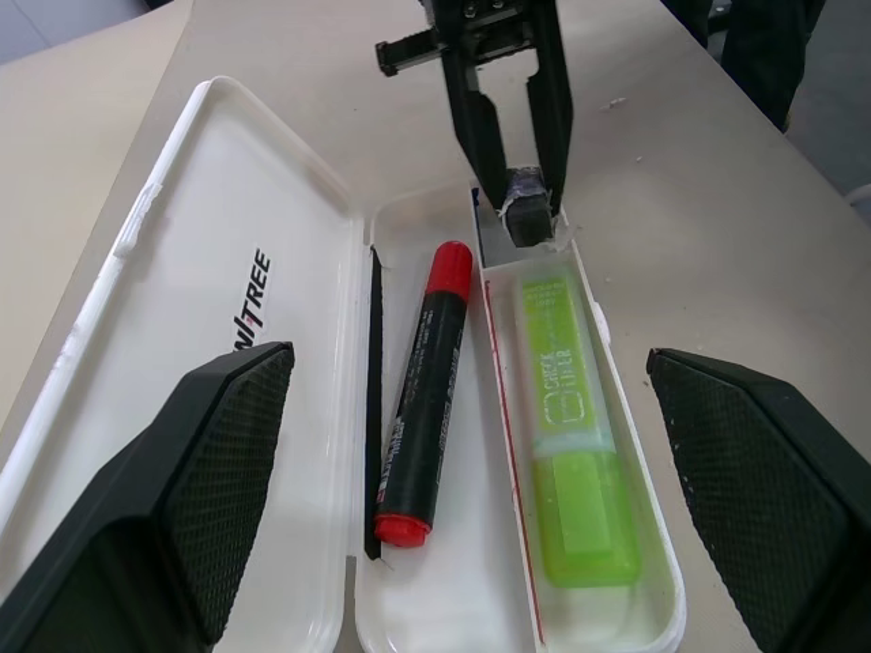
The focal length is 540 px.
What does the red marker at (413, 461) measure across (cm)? 1.7cm
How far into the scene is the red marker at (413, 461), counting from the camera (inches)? 7.0in
